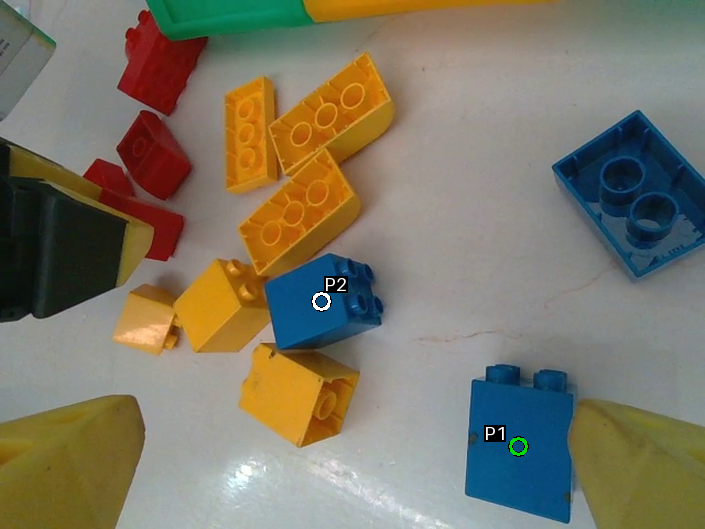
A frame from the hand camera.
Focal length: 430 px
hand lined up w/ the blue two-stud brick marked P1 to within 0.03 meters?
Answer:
no
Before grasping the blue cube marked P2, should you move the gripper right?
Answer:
no
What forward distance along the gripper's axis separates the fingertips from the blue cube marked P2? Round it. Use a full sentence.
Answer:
Measured along the approach axis, the fingertips are short of the blue cube marked P2 by 0.09 meters.
